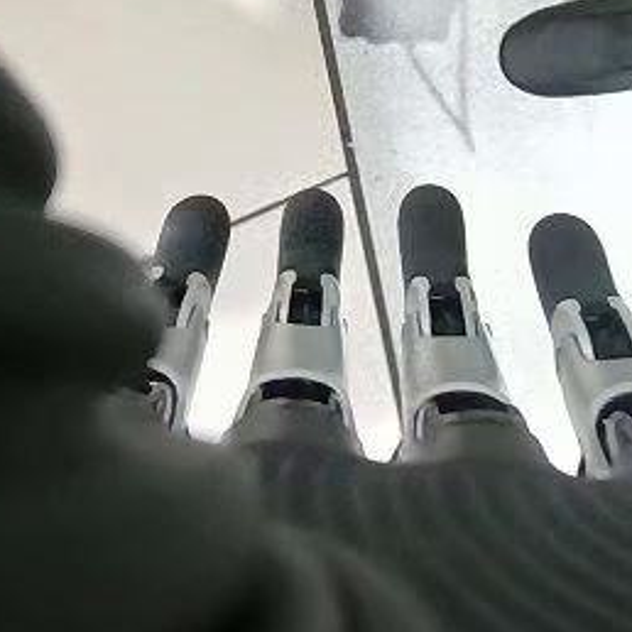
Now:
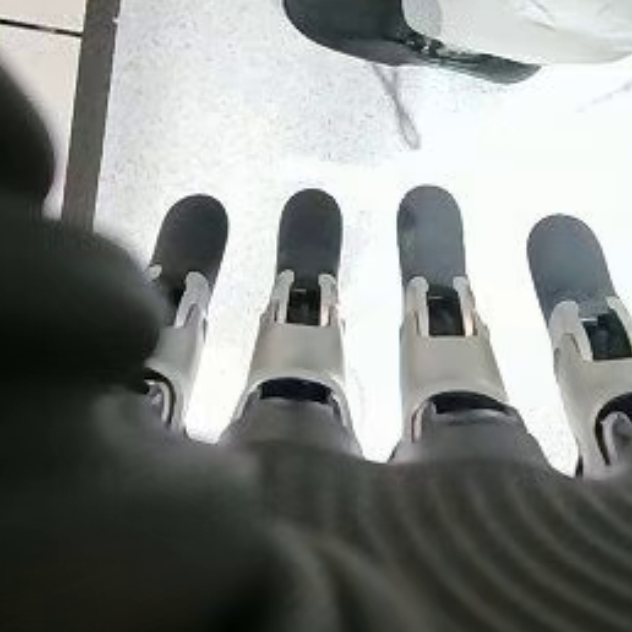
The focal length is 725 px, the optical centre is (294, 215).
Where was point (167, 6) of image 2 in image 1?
[392, 117]
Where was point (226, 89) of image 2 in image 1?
[472, 170]
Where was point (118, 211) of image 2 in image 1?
hidden
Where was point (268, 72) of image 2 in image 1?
[507, 141]
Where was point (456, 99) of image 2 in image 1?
out of view
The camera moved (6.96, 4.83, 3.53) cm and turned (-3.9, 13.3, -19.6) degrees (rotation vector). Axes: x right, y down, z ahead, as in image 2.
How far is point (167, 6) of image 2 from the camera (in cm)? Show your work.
Match in image 1: (392, 117)
Lens distortion: small
Corrected for the turn = (392, 117) rotated by (3.9, -13.3, 19.6) degrees = (262, 78)
Disparity in x = 262 - 167 = 95 px
Pixels from centre = 262 - 294 = -32 px
Depth = (focal length · move right - pixels from centre · move ahead) / disparity = (725 · 6.96 - (-32) · 3.53) / 95 = (5046 - (-112.96)) / 95 = 5158.96 / 95 = 54.3 cm
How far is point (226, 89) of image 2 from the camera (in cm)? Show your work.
Match in image 1: (472, 170)
Lens distortion: small
Corrected for the turn = (472, 170) rotated by (3.9, -13.3, 19.6) degrees = (317, 156)
Disparity in x = 317 - 226 = 91 px
Pixels from centre = 317 - 294 = 23 px
Depth = (focal length · move right - pixels from centre · move ahead) / disparity = (725 · 6.96 - 23 · 3.53) / 91 = (5046 - 81.19) / 91 = 4964.81 / 91 = 54.6 cm
